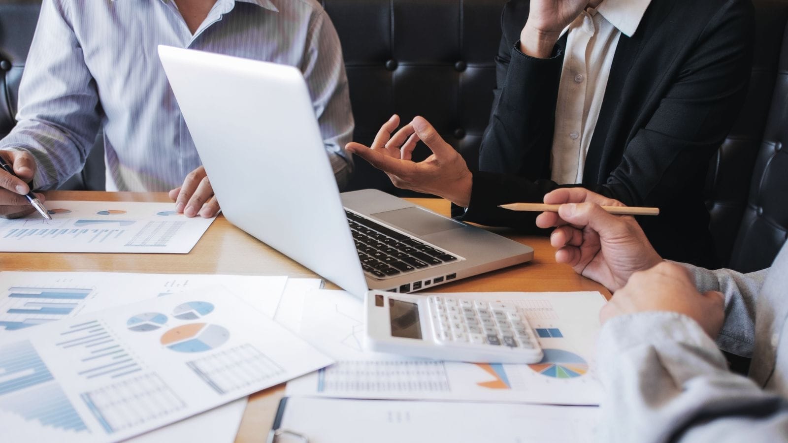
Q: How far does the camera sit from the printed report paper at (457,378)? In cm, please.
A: 63.7 cm
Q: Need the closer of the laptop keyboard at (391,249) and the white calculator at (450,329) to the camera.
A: the white calculator
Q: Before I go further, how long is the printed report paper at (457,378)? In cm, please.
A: 25.4 cm
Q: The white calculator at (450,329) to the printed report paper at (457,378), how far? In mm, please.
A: 51 mm
